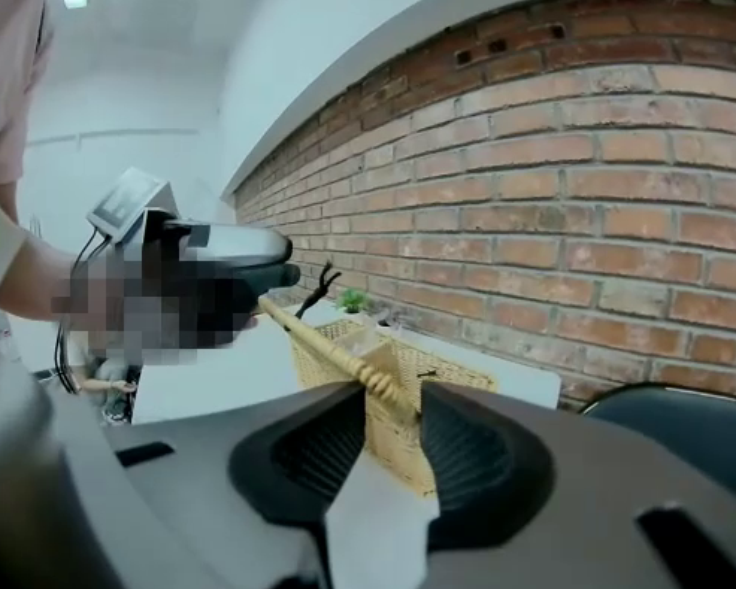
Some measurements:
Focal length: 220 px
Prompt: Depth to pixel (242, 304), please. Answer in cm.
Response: approx. 19.2 cm

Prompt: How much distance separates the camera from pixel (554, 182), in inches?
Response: approx. 10.2 in

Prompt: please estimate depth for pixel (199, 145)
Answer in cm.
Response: approx. 167.4 cm

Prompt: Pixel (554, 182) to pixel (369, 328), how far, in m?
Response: approx. 0.396 m

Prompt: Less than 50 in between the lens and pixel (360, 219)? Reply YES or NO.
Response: YES

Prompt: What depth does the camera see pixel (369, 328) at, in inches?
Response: approx. 15.6 in

